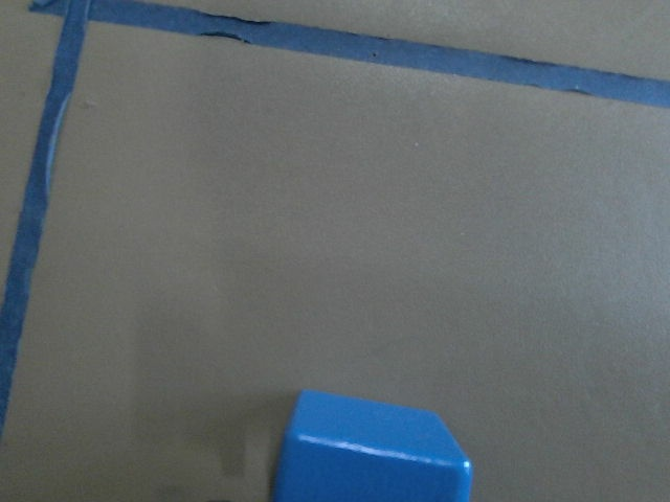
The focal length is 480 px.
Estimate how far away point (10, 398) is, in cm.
17.5
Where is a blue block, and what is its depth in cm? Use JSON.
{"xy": [350, 450], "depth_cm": 12.4}
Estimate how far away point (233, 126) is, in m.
0.18
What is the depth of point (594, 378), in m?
0.17
